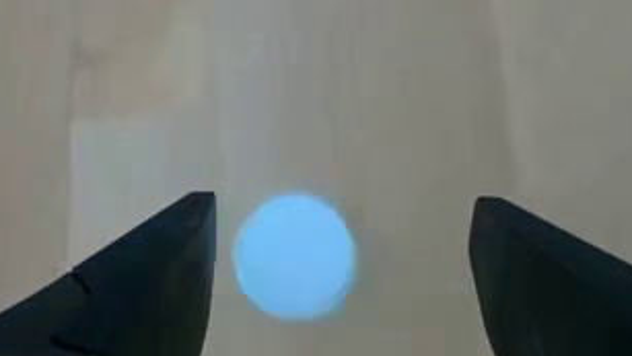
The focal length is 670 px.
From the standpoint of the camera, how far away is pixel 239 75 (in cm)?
21.5

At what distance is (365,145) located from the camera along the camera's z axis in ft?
0.70

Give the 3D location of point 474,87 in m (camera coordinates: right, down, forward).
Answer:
(0.051, -0.030, 0.215)

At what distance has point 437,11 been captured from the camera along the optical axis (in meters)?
0.22

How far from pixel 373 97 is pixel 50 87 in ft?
0.35

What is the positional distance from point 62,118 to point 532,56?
0.505 feet

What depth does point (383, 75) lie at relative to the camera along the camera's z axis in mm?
215

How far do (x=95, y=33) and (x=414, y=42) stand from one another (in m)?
0.11

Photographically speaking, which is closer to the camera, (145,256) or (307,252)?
(145,256)

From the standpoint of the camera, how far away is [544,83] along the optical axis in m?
0.22

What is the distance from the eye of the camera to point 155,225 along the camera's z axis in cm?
9.1

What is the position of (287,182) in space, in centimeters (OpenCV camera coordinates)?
(-0.9, 0.1, 21.0)

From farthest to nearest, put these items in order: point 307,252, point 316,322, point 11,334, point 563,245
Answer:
point 316,322
point 307,252
point 563,245
point 11,334

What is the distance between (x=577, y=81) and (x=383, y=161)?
68 millimetres

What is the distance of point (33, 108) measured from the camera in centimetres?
21.2

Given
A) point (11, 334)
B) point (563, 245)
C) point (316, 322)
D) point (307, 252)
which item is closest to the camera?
point (11, 334)

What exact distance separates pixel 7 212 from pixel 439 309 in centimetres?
13.7

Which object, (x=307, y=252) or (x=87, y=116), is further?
(x=87, y=116)

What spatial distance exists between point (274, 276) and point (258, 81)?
0.09 meters

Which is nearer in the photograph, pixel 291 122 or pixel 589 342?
pixel 589 342

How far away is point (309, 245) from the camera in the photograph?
0.14 metres

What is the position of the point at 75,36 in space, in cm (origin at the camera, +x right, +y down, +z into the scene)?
(-8.1, -4.8, 21.6)

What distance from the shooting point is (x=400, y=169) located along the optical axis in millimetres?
211
